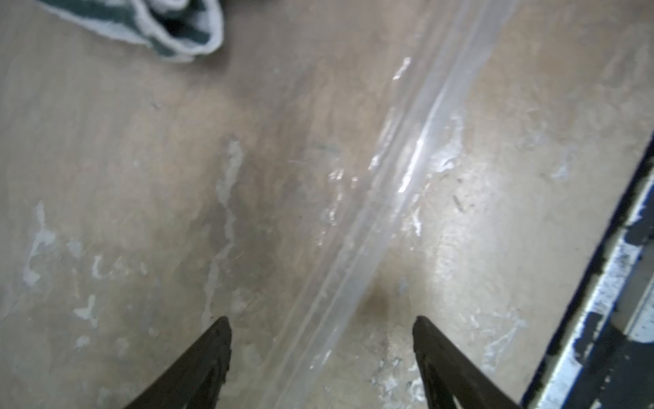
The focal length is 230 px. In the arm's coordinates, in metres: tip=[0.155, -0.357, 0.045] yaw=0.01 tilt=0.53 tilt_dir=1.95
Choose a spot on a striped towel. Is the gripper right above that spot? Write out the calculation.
Striped towel: at (178, 27)
Spot straight below the gripper: (337, 299)
Offset right in the picture ≈ -0.071 m
Offset up in the picture ≈ 0.130 m
Picture right, in the arm's axes = (cos(yaw), sin(yaw)) = (cos(0.01), sin(0.01)) = (1.000, 0.010)
Picture up, in the arm's axes = (-sin(yaw), cos(yaw)) = (-0.010, 1.000)
Move = offset right × picture right + offset up × picture up = -0.071 × (1.000, 0.010) + 0.130 × (-0.010, 1.000) = (-0.072, 0.129) m
Goal = tip + move = (0.155, -0.357) + (-0.072, 0.129) = (0.083, -0.228) m
Distance to move = √((-0.072)² + 0.129²) = 0.148 m
Lined up (within 0.02 m)? 0.148 ≥ 0.02, so no
